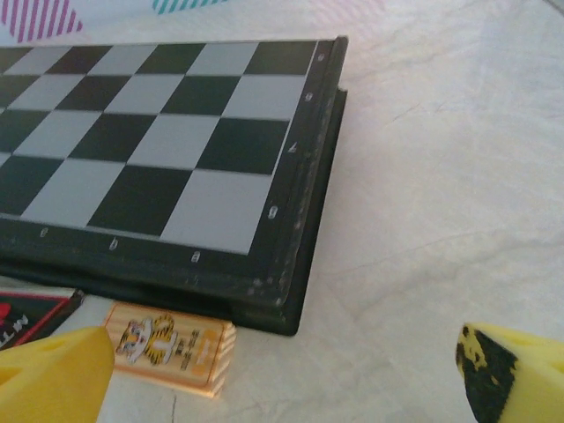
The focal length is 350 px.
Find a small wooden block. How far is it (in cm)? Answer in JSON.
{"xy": [171, 347], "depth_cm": 14.5}
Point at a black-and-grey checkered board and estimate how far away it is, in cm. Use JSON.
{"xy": [159, 141], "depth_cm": 18.6}
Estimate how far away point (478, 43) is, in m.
0.27
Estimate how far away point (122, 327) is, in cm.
15.3
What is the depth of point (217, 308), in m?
0.16
